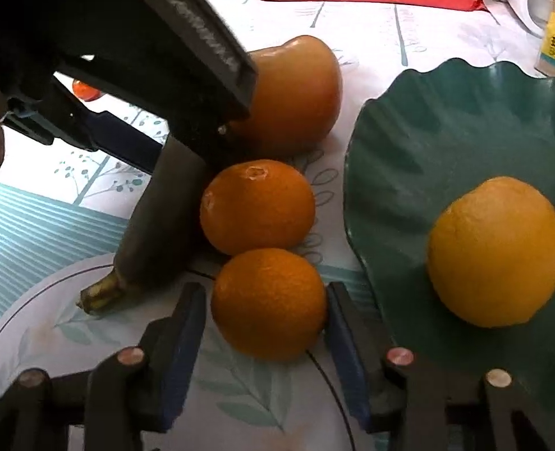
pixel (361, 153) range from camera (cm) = 15.0
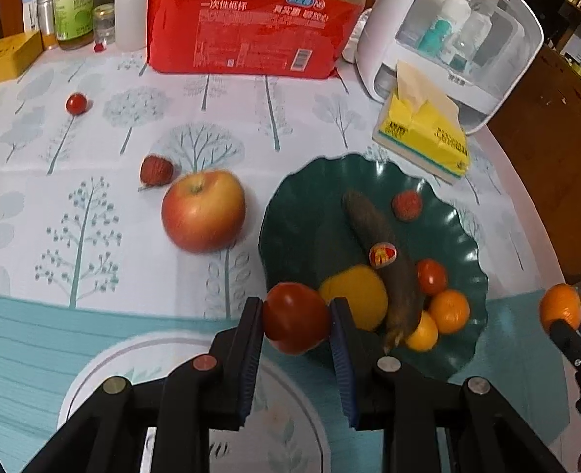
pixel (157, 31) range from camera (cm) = 28.8
